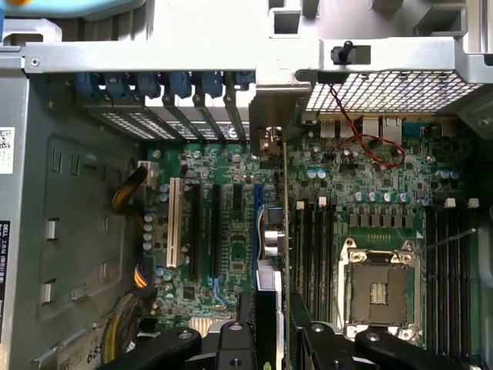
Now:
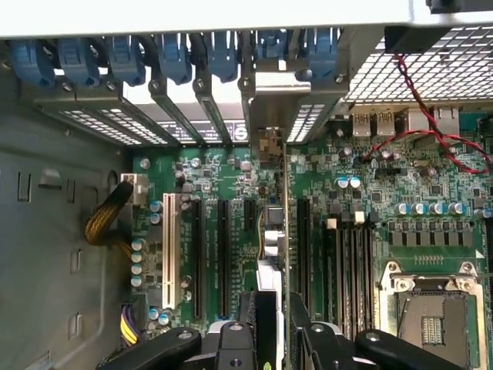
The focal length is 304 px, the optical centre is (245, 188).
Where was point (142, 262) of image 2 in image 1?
[152, 231]
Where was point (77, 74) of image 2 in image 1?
[115, 90]
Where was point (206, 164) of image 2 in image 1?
[205, 156]
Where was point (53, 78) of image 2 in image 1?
[99, 91]
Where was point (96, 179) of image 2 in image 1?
[120, 164]
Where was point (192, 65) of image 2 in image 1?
[192, 86]
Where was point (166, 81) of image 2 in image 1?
[174, 96]
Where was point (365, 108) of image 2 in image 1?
[329, 115]
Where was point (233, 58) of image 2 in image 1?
[219, 82]
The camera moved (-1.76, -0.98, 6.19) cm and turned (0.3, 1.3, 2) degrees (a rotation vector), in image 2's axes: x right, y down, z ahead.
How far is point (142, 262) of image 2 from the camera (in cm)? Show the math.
In image 1: (152, 231)
Lens distortion: small
With the camera's turn undone = (152, 231) rotated by (-0.3, -1.3, -2) degrees = (146, 236)
Disparity in y = 236 - 262 = -26 px
Pixels from centre = 236 - 188 = 48 px
Depth = (focal length · move down - pixels from centre · move ahead) / disparity = (304 · (-0.98) - 48 · 6.19) / (-26) = (-297.92 - 297.12) / (-26) = -595.04 / (-26) = 22.9 cm
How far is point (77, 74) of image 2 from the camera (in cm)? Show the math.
In image 1: (115, 90)
Lens distortion: small
With the camera's turn undone = (115, 90) rotated by (-0.3, -1.3, -2) degrees = (104, 96)
Disparity in x = 104 - 77 = 27 px
Pixels from centre = 104 - 245 = -141 px
Depth = (focal length · move right - pixels from centre · move ahead) / disparity = (304 · (-1.76) - (-141) · 6.19) / 27 = (-535.04 - (-872.79)) / 27 = 337.75 / 27 = 12.5 cm
